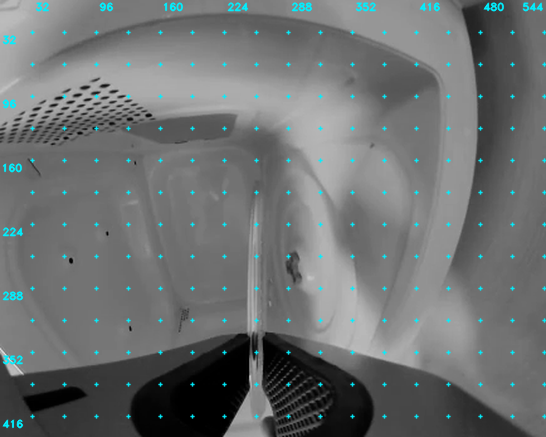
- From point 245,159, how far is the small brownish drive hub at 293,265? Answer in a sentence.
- That's roughly 164 millimeters.
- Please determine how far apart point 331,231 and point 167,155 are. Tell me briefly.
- About 239 millimeters apart.
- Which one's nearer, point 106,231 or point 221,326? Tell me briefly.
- Point 106,231, it seems.
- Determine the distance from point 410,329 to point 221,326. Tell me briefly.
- Just about 301 millimeters.
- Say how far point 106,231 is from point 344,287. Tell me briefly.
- Straight line: 234 millimeters.
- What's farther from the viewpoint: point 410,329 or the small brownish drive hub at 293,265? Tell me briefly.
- Farther: the small brownish drive hub at 293,265
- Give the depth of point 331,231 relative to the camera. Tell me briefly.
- Roughly 132 millimeters.
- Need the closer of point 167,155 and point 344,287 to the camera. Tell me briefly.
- Closer: point 344,287
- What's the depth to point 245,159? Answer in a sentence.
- The depth is 270 millimeters.
